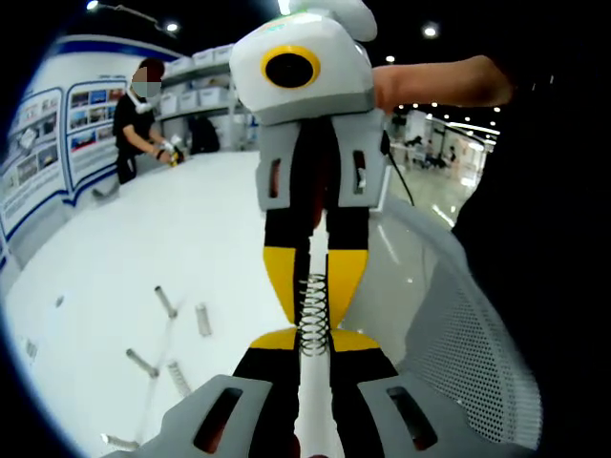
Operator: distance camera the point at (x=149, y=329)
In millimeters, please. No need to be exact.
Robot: From the viewpoint of this photo, the point at (x=149, y=329) is 204 mm away.
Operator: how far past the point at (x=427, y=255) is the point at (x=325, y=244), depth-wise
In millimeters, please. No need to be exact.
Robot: The additional distance from the camera to the point at (x=325, y=244), beyond the point at (x=427, y=255), is 197 mm.
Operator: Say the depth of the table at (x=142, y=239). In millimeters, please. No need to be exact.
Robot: Measured from the camera, the table at (x=142, y=239) is 392 mm away.
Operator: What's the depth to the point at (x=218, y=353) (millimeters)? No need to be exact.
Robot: By my estimate, the point at (x=218, y=353) is 204 mm from the camera.
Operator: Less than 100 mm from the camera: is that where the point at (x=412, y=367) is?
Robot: nope
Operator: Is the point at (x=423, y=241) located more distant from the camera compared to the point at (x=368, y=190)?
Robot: yep
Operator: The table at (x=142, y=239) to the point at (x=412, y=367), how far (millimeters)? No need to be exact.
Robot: The Euclidean distance from the table at (x=142, y=239) to the point at (x=412, y=367) measures 604 mm.
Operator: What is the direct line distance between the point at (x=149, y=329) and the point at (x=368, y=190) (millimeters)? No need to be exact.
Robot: distance from the point at (x=149, y=329) to the point at (x=368, y=190) is roughly 328 mm
